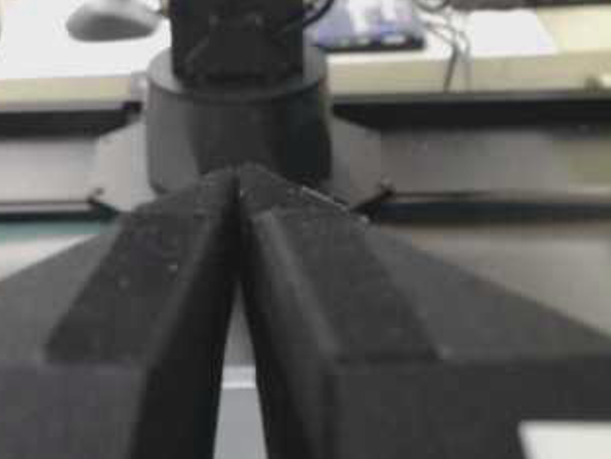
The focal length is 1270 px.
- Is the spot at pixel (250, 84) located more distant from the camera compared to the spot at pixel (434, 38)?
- No.
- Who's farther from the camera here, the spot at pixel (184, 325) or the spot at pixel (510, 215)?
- The spot at pixel (510, 215).
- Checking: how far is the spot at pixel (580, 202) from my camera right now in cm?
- 81.1 centimeters.
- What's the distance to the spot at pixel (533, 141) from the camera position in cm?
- 89.5 centimeters.
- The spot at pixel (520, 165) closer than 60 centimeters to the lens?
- No.
